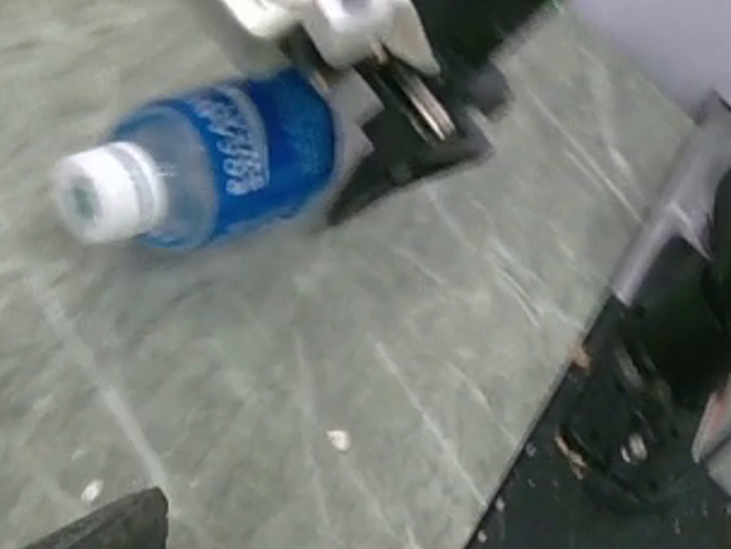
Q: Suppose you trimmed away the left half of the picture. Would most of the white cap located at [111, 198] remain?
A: No
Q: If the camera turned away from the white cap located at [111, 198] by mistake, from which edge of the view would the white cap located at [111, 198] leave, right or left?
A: Left
